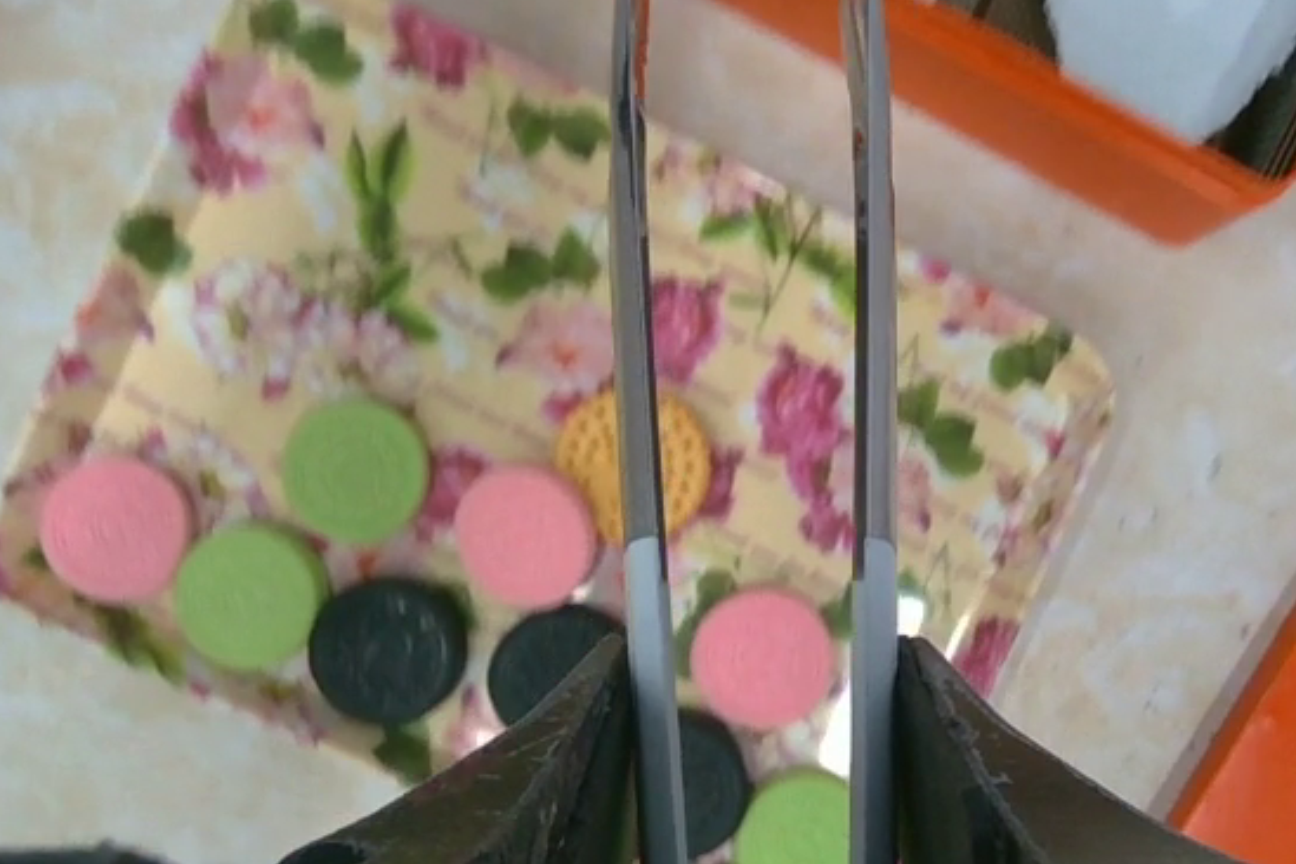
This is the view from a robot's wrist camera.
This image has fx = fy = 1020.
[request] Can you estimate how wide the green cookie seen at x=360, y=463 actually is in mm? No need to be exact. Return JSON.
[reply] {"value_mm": 44}
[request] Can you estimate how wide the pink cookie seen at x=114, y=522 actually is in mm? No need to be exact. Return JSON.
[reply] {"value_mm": 43}
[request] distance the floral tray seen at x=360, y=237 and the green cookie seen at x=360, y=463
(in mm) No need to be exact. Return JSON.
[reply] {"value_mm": 71}
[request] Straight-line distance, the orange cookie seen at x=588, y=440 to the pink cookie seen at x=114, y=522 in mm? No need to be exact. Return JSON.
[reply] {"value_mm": 146}
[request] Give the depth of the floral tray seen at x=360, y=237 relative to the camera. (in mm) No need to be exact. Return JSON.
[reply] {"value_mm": 315}
